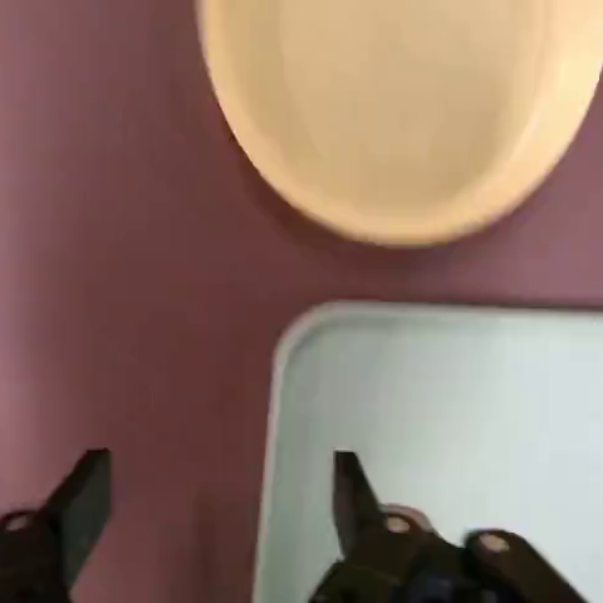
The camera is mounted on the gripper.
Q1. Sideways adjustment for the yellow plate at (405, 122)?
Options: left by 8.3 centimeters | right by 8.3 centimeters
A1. right by 8.3 centimeters

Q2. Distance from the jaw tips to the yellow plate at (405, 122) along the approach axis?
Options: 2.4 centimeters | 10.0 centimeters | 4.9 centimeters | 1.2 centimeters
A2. 10.0 centimeters

